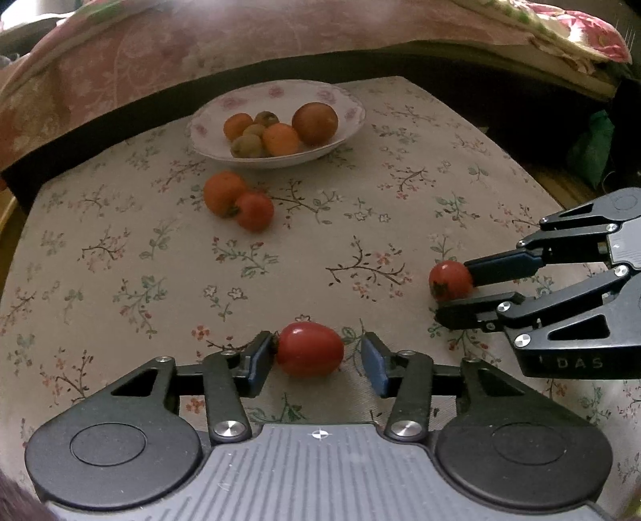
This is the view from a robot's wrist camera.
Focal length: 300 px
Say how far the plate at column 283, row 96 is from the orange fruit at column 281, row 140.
4.9 inches
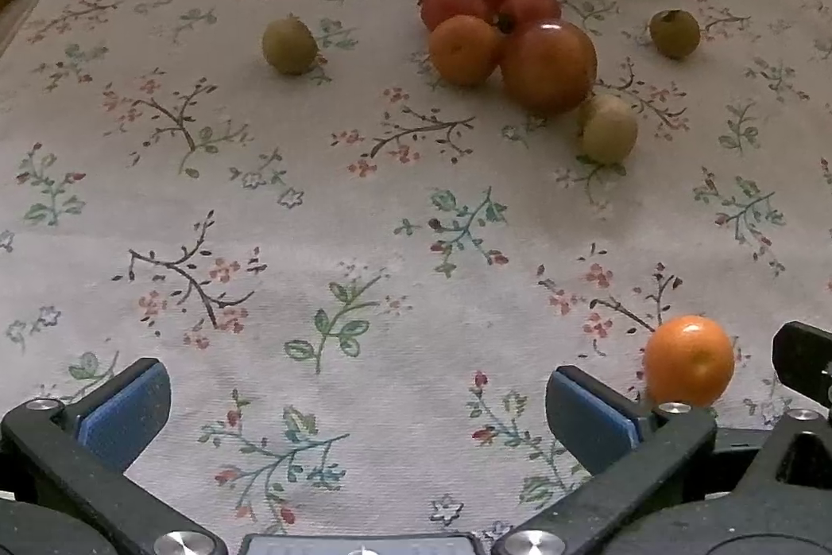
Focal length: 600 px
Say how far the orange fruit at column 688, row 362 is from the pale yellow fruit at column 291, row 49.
8.1 inches
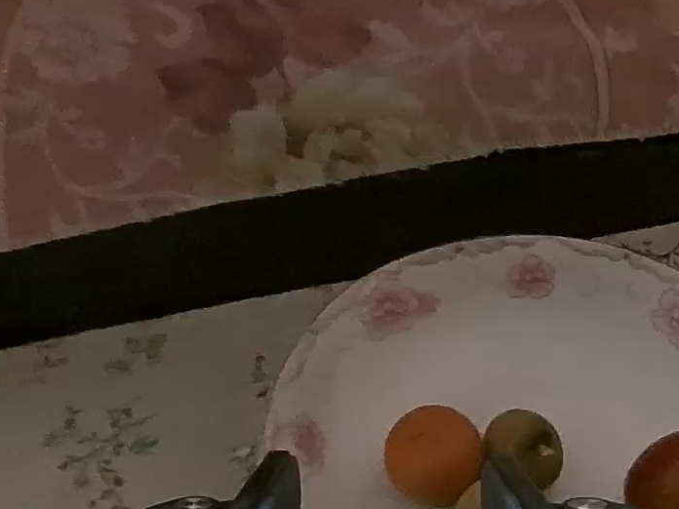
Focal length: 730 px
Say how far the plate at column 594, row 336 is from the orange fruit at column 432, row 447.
3.6 inches
